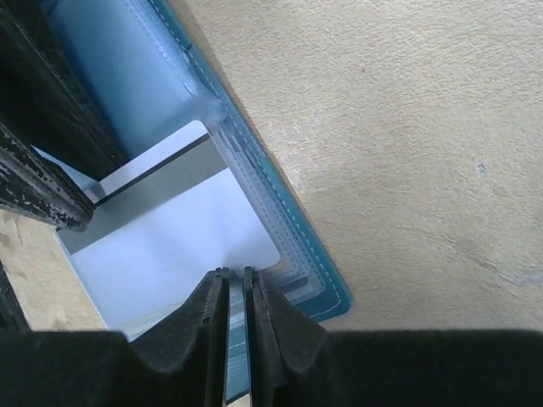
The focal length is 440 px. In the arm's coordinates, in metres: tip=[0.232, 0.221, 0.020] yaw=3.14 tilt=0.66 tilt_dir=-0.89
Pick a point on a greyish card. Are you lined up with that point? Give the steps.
Greyish card: pixel (160, 233)
Going straight down, the gripper lands at: (254, 273)
Gap right in the image ≈ -0.034 m
Gap up in the image ≈ 0.013 m
Image right, in the arm's axes = (cos(yaw), sin(yaw)) = (cos(3.14), sin(3.14)) = (-1.000, 0.002)
Image up, in the arm's axes = (-sin(yaw), cos(yaw)) = (-0.002, -1.000)
Move = gap right × image right + gap up × image up = -0.034 × (-1.000, 0.002) + 0.013 × (-0.002, -1.000) = (0.034, -0.013) m
New position = tip + move = (0.232, 0.221) + (0.034, -0.013) = (0.266, 0.208) m
Length of the move = √(0.034² + (-0.013)²) = 0.036 m
Lined up (within 0.02 m)? 0.036 ≥ 0.02, so no
